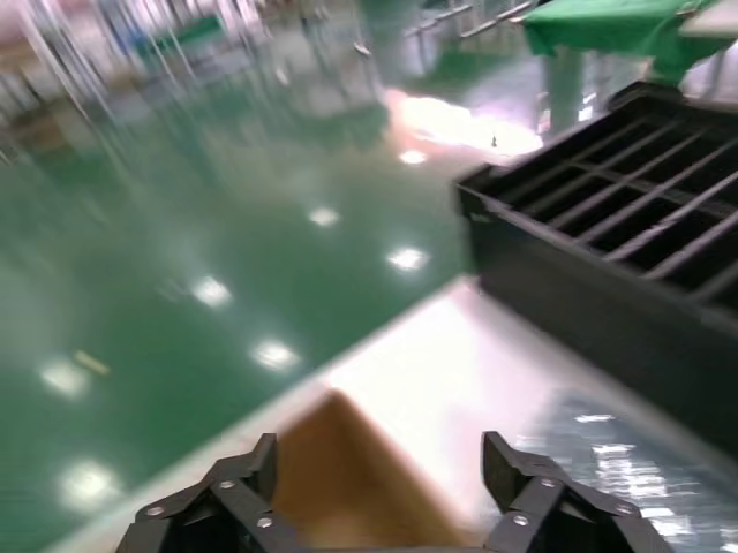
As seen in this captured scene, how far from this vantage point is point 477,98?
10.947 feet

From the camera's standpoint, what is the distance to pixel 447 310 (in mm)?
598

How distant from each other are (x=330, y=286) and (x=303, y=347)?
366 millimetres

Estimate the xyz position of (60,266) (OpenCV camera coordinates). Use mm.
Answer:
(-2019, -50, 2963)

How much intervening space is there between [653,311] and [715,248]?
119 millimetres

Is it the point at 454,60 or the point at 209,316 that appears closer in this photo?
the point at 209,316

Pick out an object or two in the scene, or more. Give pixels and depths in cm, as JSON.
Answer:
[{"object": "container", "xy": [624, 255], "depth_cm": 42.7}]

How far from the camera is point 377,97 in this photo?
3888mm

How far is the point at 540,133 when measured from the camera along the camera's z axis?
270.6 centimetres

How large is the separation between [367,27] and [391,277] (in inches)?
186.22

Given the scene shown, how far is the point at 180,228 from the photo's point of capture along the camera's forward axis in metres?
2.959

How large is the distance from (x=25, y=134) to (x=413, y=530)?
6469mm

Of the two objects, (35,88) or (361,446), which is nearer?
(361,446)

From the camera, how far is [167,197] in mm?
3376

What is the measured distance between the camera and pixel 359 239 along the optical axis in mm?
2370

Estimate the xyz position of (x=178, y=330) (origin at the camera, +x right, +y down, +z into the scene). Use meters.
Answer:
(-0.908, 0.270, 2.182)

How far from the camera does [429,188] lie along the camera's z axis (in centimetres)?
256.3

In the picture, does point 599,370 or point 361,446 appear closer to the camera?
point 361,446
